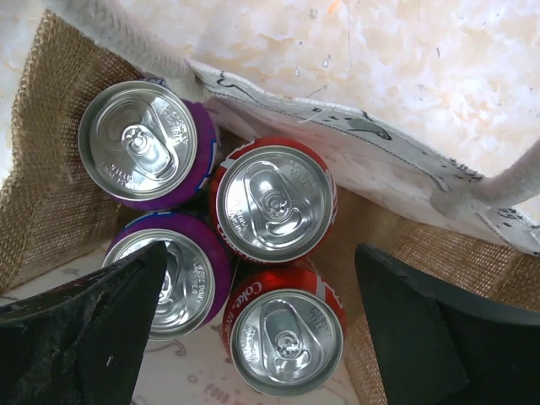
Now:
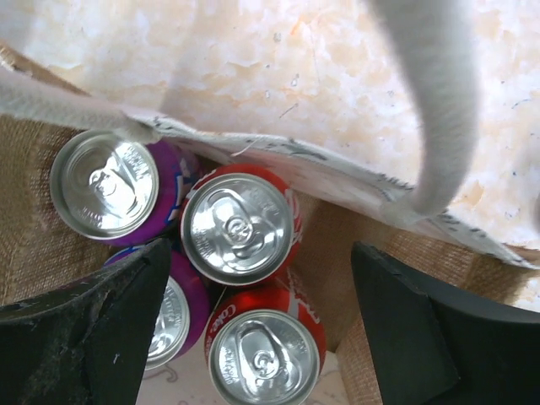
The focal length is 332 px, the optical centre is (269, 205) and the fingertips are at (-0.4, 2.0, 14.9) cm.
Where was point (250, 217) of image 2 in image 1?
[288, 193]
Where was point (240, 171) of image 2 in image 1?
[285, 145]
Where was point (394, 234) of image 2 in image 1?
[413, 229]
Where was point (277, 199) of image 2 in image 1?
[318, 178]
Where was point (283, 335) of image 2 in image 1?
[309, 317]
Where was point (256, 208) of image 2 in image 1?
[295, 185]
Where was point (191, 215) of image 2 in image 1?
[227, 185]
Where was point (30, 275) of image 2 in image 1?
[47, 231]
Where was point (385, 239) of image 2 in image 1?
[401, 232]
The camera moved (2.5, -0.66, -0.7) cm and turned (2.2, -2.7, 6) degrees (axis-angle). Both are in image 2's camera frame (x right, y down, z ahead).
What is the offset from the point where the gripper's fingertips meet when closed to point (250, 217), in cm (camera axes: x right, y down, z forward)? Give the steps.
Same point in image 1: (288, 193)
Lens distortion: small
Without the rotation = (288, 193) rotated by (-2.2, 2.7, -6) degrees = (303, 203)
Parallax in x = 303 − 250 = 53 px
Pixels from centre = 303 − 269 = 34 px
Depth = (focal length × move right − pixels from centre × move ahead) ÷ parallax = (332 × 2.5 − 34 × (-0.7)) ÷ 53 = (830 − (-23.8)) ÷ 53 = 853.8 ÷ 53 = 16.1 cm
Right of the camera = (x − centre x) × depth ÷ focal length = (250 − 269) × 16.1 ÷ 332 = -0.9 cm
Down from the camera = (y − centre y) × depth ÷ focal length = (217 − 205) × 16.1 ÷ 332 = 0.6 cm
From the fingertips = (right, down, depth) − fingertips = (-0.9, 0.6, 16.1) − (-0.4, 2.0, 14.9) = (-0.5, -1.4, 1.2) cm
Between the fingers? no
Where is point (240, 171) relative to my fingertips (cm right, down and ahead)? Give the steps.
Same point in image 1: (285, 145)
Lens distortion: small
Without the rotation = (285, 145) rotated by (-2.2, 2.7, -6) degrees = (295, 156)
Parallax in x = 295 − 240 = 55 px
Pixels from centre = 295 − 269 = 26 px
Depth = (focal length × move right − pixels from centre × move ahead) ÷ parallax = (332 × 2.5 − 26 × (-0.7)) ÷ 55 = (830 − (-18.2)) ÷ 55 = 848.2 ÷ 55 = 15.4 cm
Right of the camera = (x − centre x) × depth ÷ focal length = (240 − 269) × 15.4 ÷ 332 = -1.3 cm
Down from the camera = (y − centre y) × depth ÷ focal length = (171 − 205) × 15.4 ÷ 332 = -1.6 cm
From the fingertips = (right, down, depth) − fingertips = (-1.3, -1.6, 15.4) − (-0.4, 2.0, 14.9) = (-0.9, -3.6, 0.5) cm
Between the fingers? no
